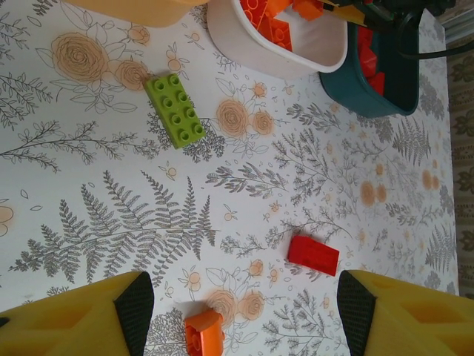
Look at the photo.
Suppose each object is pasted where the other one was. Is the orange lego located at 204,335 now to the left or right of the red lego located at 308,252?
Right.
For 'the gripper does not have the green lego located at 165,90 on its ___ side' to be accurate in the camera view, which word goes in the blank, right or left?
Right.
To come at the green lego located at 165,90 from its side facing away from the gripper, should you approach it from its left or right, in the camera's view?
Left.
Taking the gripper as zero, is the red lego located at 308,252's sideways error toward the camera's left or right?
Right.
